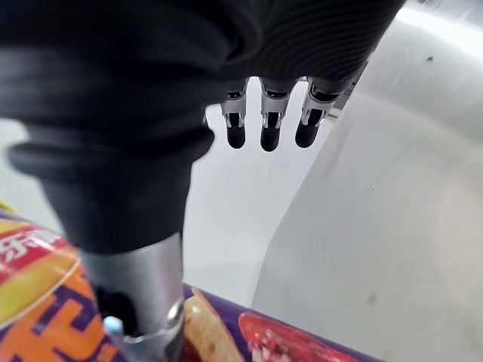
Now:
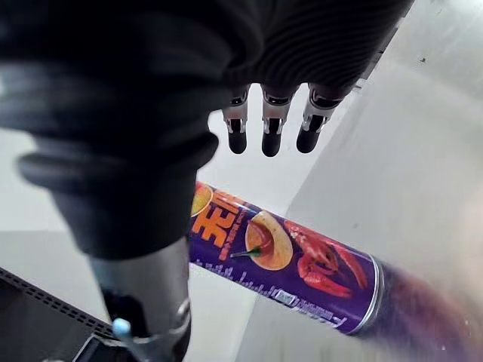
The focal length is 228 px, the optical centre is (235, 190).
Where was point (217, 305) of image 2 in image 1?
out of view
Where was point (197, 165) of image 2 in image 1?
on the gripper
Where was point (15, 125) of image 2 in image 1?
on the gripper
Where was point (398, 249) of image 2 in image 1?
out of view
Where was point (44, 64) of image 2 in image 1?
on the gripper
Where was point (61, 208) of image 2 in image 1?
on the gripper
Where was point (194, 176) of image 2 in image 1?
on the gripper
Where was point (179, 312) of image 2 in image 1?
on the gripper
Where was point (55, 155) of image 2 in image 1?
on the gripper
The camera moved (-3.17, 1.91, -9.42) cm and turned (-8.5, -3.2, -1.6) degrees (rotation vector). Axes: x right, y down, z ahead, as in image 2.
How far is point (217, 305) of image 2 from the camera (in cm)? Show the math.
In image 1: out of view, so can't triangulate
Depth by eye ≈ 67.1 cm
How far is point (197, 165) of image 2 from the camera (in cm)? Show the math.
In image 1: it moves with the camera, so can't triangulate
Depth by eye ≈ 6.0 cm
